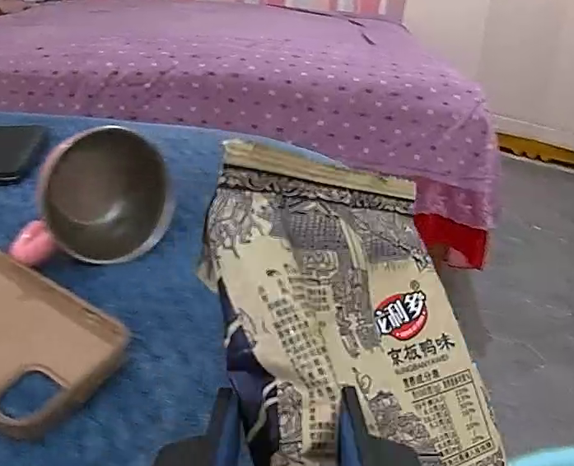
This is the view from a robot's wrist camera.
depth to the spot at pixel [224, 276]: 116 millimetres
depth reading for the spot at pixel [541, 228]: 1628 millimetres
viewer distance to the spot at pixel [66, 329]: 225 millimetres
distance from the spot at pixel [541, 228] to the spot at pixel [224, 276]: 1764 millimetres
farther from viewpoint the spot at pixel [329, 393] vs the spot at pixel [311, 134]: the spot at pixel [311, 134]
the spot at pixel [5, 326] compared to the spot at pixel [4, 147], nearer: the spot at pixel [5, 326]
